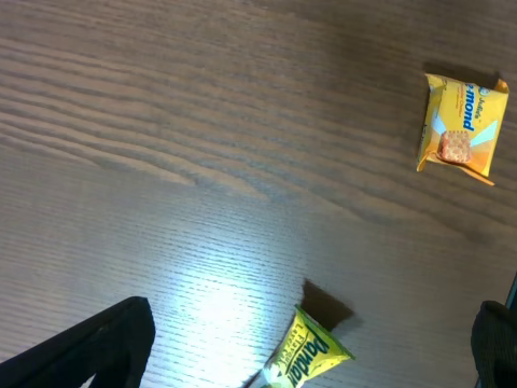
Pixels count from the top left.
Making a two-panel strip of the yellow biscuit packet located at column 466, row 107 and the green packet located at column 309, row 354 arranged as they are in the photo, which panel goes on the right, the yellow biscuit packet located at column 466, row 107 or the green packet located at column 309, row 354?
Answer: the yellow biscuit packet
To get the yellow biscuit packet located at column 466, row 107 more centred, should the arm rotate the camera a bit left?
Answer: no
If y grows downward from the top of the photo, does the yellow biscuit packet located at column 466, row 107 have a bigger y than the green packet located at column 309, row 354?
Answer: no
